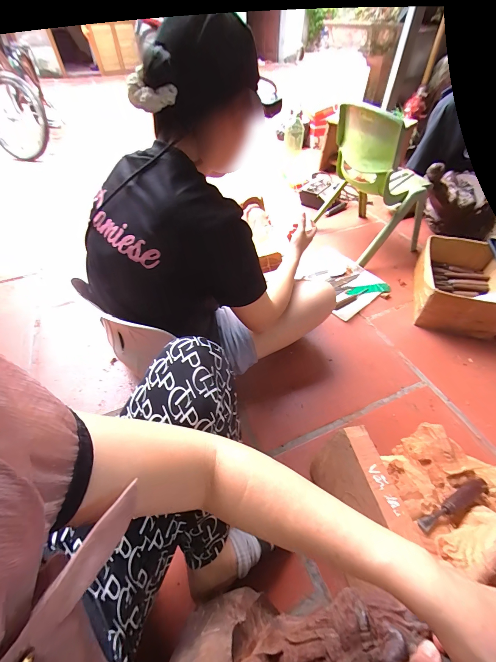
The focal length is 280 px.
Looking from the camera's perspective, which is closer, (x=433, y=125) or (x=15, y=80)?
(x=433, y=125)

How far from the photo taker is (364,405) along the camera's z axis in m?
0.747

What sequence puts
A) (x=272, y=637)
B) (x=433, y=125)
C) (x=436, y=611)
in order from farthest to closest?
(x=433, y=125) → (x=272, y=637) → (x=436, y=611)

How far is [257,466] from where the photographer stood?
0.867ft

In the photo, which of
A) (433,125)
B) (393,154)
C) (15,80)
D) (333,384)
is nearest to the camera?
(333,384)

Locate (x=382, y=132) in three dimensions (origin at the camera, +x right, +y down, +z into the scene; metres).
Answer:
(0.416, -0.614, 0.871)

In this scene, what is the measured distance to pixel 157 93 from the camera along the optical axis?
1.443 feet

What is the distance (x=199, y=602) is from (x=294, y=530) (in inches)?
13.62

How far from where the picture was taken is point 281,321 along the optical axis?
72.0 centimetres

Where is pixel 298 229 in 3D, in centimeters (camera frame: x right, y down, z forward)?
(14.0, -28.0, 78.1)

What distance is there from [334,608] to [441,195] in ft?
4.408

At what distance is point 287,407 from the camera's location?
2.445ft

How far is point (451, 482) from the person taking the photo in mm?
505

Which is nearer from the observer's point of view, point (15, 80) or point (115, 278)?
point (115, 278)

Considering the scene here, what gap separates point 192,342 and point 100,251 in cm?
30.4

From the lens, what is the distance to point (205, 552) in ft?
1.434

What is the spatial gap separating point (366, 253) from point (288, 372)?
0.627 metres

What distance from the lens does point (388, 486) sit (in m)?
0.421

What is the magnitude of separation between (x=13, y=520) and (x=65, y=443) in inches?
1.87

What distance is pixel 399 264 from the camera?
114.6cm

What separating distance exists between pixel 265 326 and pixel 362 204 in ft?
3.379

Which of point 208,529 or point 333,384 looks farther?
point 333,384

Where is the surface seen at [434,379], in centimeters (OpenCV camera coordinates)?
(53.5, 13.9, 81.0)
